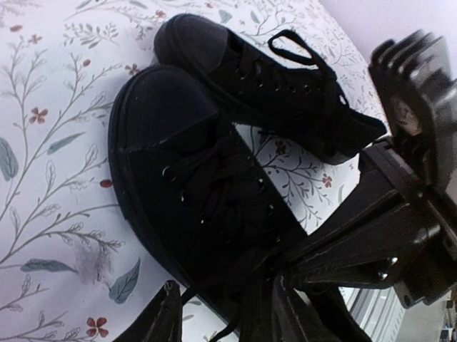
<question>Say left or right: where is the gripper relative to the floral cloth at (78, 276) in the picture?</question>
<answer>right</answer>
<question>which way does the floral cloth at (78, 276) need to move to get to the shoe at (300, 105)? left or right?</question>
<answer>right</answer>
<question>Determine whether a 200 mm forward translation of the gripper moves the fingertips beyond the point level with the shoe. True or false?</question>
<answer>True</answer>
